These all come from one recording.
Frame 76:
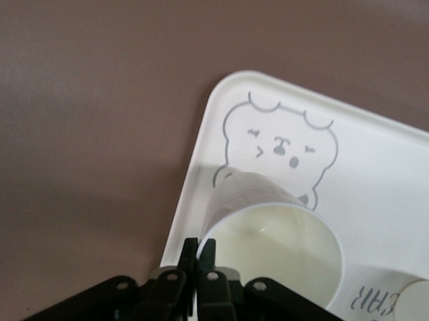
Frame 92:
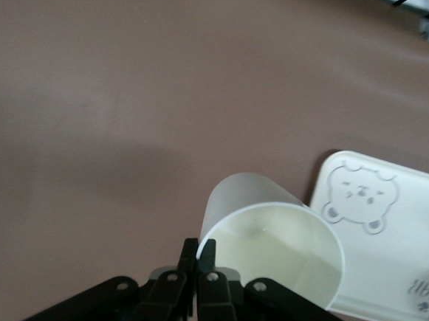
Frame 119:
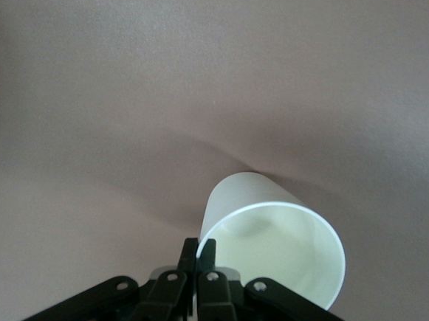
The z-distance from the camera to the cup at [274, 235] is 8 in.
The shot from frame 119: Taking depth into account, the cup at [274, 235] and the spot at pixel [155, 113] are 5 in apart.
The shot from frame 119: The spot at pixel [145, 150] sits 9 in from the camera.
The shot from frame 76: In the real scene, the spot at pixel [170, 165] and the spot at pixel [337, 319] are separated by 6 in, point to point.
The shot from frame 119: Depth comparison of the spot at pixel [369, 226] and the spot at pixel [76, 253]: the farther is the spot at pixel [76, 253].
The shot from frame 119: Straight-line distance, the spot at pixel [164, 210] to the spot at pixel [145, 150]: 2 in.
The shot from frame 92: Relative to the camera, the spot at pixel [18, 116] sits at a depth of 15 in.
